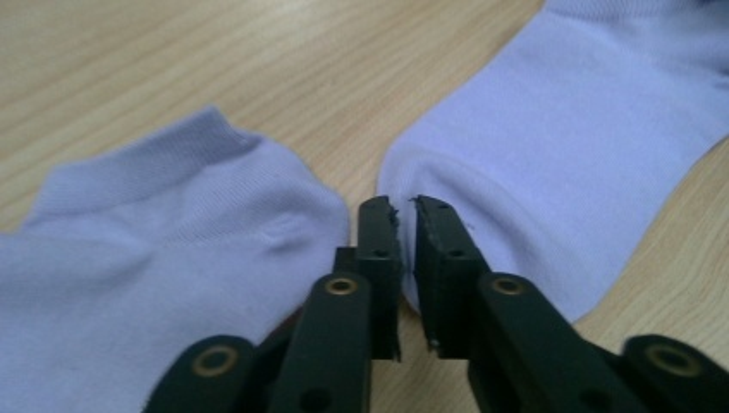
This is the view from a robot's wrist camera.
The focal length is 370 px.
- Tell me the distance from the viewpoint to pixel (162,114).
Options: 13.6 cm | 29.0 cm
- 13.6 cm
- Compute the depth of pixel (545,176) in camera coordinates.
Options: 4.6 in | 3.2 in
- 4.6 in
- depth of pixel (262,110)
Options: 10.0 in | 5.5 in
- 5.5 in
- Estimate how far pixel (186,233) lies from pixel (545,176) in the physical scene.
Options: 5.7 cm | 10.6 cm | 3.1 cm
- 10.6 cm
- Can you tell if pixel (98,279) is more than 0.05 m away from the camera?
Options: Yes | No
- Yes
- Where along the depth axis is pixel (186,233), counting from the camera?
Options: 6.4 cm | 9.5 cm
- 9.5 cm
